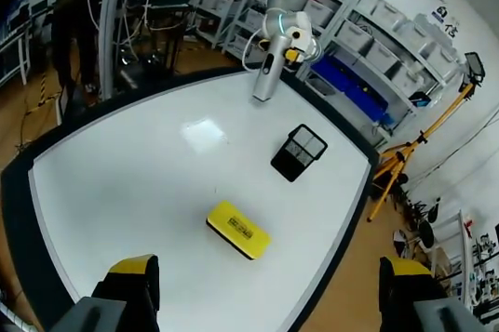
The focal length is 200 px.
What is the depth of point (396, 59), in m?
1.219
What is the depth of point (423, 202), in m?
2.155
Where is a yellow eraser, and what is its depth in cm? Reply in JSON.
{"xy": [228, 221], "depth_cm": 31.2}
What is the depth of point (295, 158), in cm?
41.7
